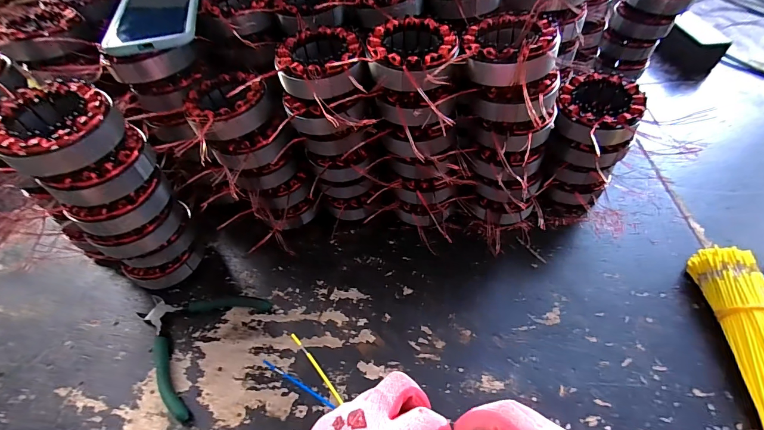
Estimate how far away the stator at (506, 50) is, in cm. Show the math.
Edges: (461, 45), (560, 45)
Actual span ≈ 9.3 cm
Span in the image = 560 - 461 = 99 px
Focal length ≈ 350 px
Depth = focal length · actual span / span in the image = 350 · 9.3 / 99 = 32.9 cm
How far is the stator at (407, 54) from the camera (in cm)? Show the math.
Edges: (366, 48), (459, 48)
Actual span ≈ 8.9 cm
Span in the image = 459 - 366 = 93 px
Depth = focal length · actual span / span in the image = 350 · 8.9 / 93 = 33.5 cm
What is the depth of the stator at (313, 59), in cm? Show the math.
Edges: (275, 64), (362, 64)
Actual span ≈ 8.8 cm
Span in the image = 362 - 275 = 87 px
Depth = focal length · actual span / span in the image = 350 · 8.8 / 87 = 35.4 cm
